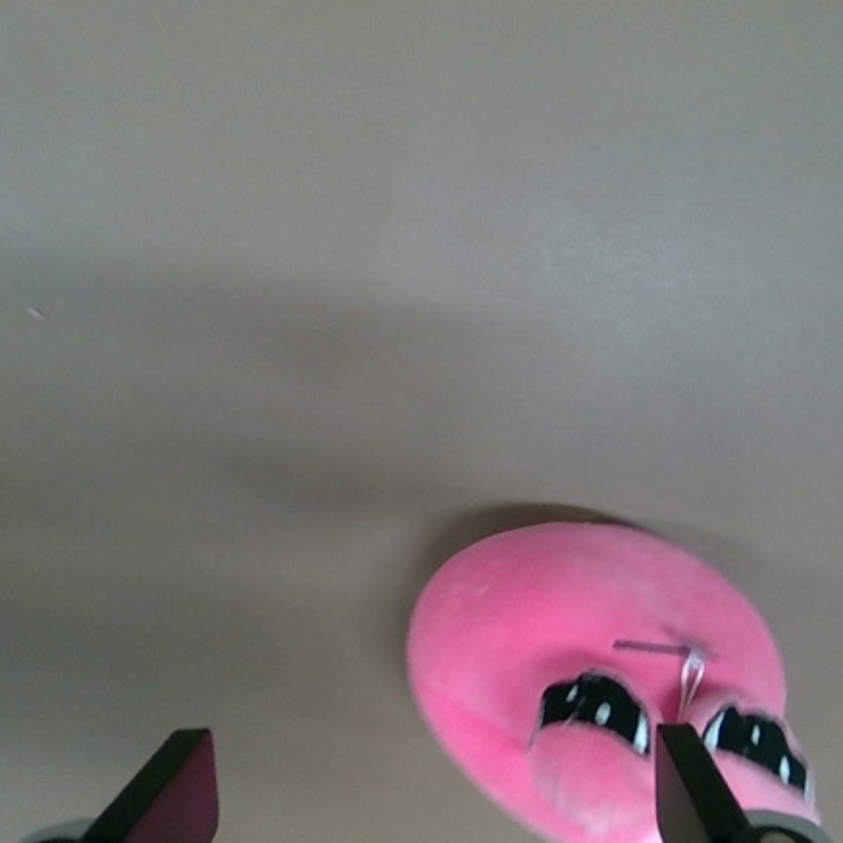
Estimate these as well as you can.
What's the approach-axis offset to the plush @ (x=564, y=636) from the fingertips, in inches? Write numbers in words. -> Six inches
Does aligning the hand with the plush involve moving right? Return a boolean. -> True
